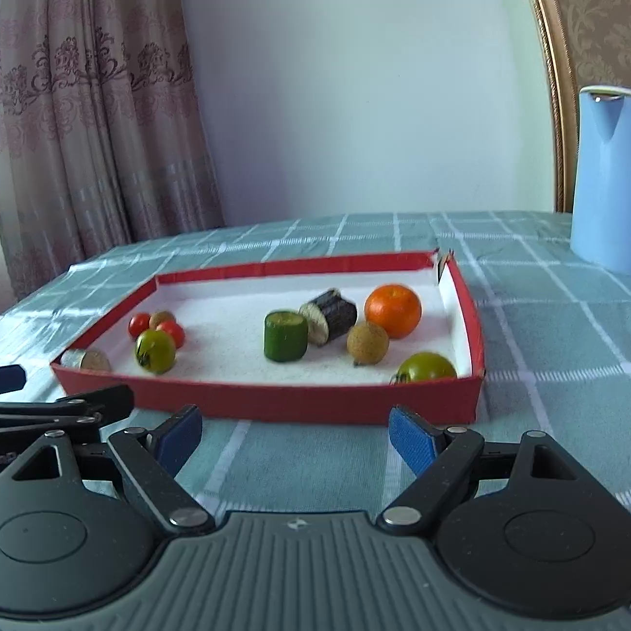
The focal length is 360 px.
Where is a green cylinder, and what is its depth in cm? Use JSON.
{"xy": [286, 336], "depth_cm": 26.1}
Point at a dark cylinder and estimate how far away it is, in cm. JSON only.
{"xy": [332, 316], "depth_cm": 26.7}
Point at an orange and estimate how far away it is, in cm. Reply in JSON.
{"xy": [393, 311], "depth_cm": 26.0}
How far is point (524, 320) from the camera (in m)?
0.264
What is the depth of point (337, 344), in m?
0.279
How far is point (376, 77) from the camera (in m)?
0.921
